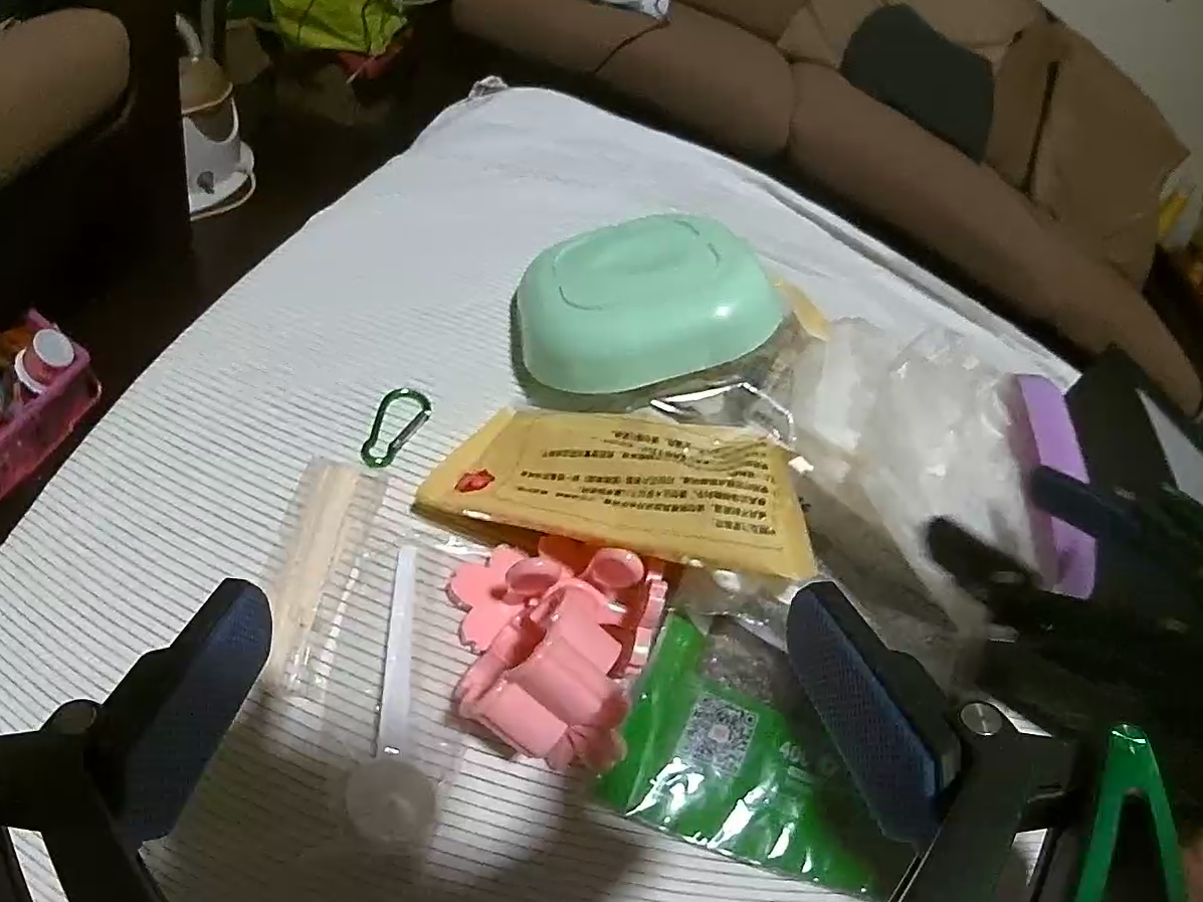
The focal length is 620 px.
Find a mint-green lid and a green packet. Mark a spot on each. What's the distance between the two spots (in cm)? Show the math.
Mint-green lid: at (651, 300), depth: about 25.7 cm
Green packet: at (730, 762), depth: about 18.8 cm
Gap in the image plane: about 17.4 cm
Depth gap = 25.7 - 18.8 = 6.9 cm
Straight-line distance = sqrt(gap in the image plane^2 + depth gap^2) = sqrt(17.4^2 + 6.9^2) = 18.7 cm
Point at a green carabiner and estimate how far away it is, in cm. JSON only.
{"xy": [394, 395], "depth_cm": 26.7}
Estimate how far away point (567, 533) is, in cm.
20.8
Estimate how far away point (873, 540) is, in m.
0.226
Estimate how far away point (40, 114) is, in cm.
44.1
